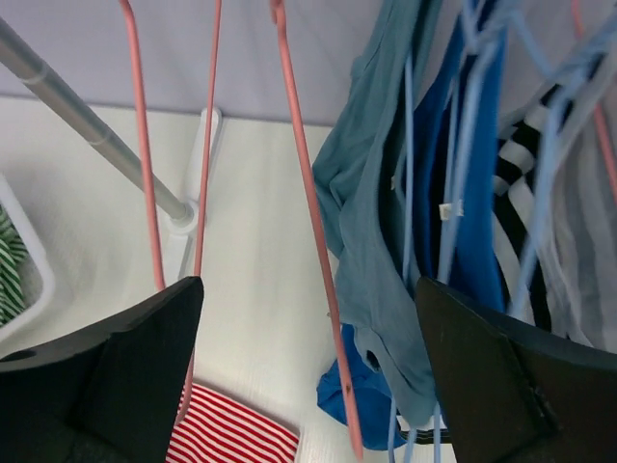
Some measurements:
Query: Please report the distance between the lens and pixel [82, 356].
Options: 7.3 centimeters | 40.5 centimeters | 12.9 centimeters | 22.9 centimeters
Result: 7.3 centimeters
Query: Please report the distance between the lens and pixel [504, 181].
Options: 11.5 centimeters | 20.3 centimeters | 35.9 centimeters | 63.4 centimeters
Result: 35.9 centimeters
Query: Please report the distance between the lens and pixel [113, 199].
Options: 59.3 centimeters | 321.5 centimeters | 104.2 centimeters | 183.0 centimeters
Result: 59.3 centimeters
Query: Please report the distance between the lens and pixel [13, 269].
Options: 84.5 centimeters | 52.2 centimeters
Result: 52.2 centimeters
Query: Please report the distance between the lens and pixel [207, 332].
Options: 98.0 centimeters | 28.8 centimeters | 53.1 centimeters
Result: 53.1 centimeters
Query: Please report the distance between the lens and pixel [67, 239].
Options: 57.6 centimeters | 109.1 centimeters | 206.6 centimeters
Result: 57.6 centimeters
